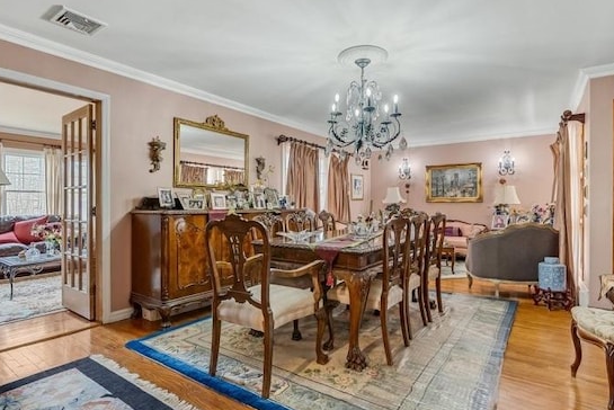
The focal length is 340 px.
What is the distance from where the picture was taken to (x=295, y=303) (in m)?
2.30

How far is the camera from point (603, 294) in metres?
2.22

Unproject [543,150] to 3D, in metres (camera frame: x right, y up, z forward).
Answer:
(4.27, 0.99, 6.16)

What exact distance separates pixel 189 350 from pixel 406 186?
6010mm

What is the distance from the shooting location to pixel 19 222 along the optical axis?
5.87 metres

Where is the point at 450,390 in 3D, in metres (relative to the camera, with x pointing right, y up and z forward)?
(0.88, -1.14, 2.11)

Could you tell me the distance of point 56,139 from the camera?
6637 millimetres

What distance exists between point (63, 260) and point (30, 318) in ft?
2.02

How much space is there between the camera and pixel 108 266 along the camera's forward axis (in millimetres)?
3315

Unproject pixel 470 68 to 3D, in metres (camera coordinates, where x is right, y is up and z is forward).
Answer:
(1.61, 1.35, 3.34)

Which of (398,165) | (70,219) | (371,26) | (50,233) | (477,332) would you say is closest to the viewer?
(371,26)

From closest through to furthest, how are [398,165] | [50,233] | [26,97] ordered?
[26,97], [50,233], [398,165]

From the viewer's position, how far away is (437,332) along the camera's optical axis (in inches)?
119

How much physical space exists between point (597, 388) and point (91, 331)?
152 inches

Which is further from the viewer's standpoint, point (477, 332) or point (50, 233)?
point (50, 233)

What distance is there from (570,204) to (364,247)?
3.06 m

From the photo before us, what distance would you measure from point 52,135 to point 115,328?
17.2 ft

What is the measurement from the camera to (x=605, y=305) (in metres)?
3.41

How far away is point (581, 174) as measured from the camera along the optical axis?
3.99 meters

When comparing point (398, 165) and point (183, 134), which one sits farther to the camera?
point (398, 165)

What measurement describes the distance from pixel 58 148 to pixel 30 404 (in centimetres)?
616

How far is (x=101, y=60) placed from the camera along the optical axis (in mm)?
3160

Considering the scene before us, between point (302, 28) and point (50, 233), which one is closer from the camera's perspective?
point (302, 28)
